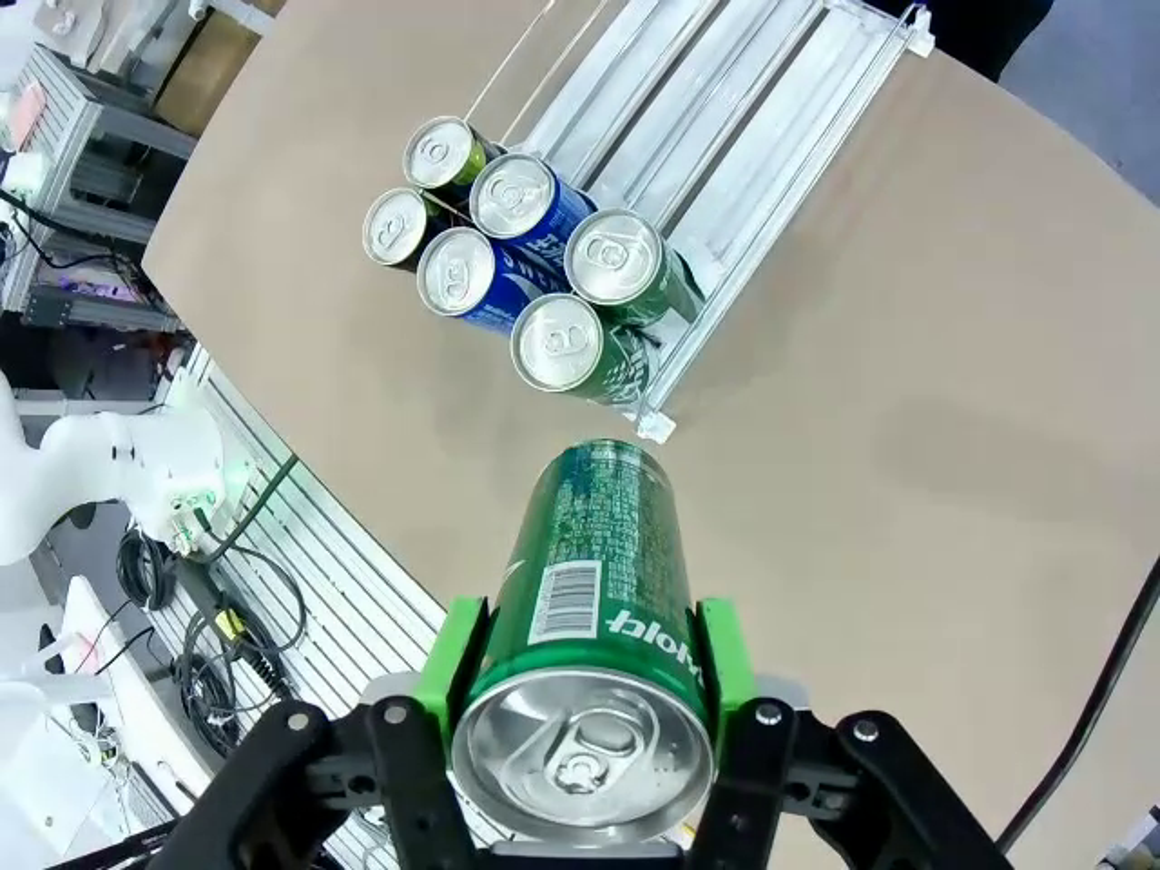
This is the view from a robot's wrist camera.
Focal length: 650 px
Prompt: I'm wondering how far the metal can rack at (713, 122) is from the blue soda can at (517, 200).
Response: 19.4 centimetres

